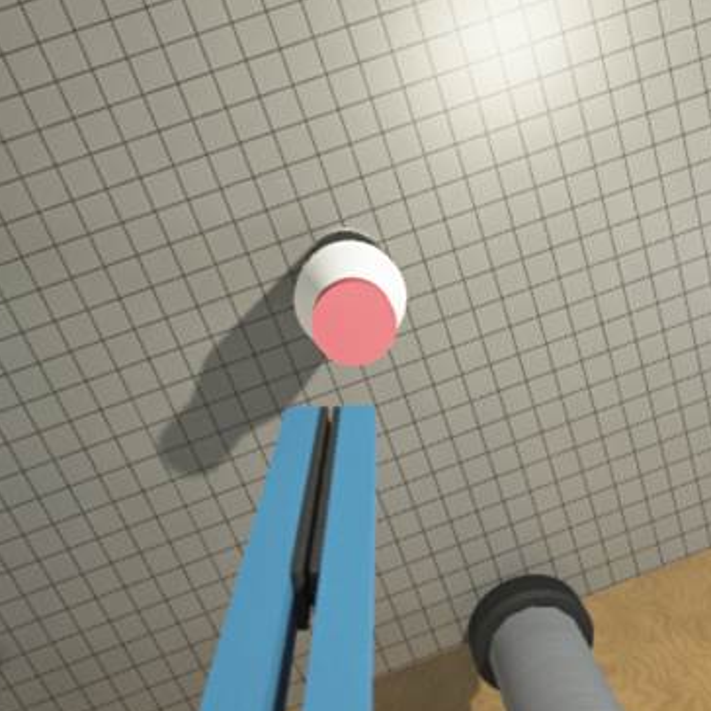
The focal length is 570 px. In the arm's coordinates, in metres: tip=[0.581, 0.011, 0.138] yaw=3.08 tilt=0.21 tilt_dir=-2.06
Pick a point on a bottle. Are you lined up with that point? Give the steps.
Bottle: at (350, 303)
Where the gripper would land: (333, 307)
Error right in the image ≈ 0.006 m
Error up in the image ≈ 0.000 m
Image right, in the arm's axes = (cos(yaw), sin(yaw)) = (cos(3.08), sin(3.08)) = (-0.998, 0.062)
Image up, in the arm's axes = (-sin(yaw), cos(yaw)) = (-0.062, -0.998)
Move = error right × image right + error up × image up = 0.006 × (-0.998, 0.062) + 0.000 × (-0.062, -0.998) = (-0.006, 0.000) m
Target = tip + move = (0.581, 0.011) + (-0.006, 0.000) = (0.575, 0.011) m
Distance to move = √((-0.006)² + 0.000²) = 0.006 m
Lined up (within 0.02 m)? 0.006 < 0.02, so yes
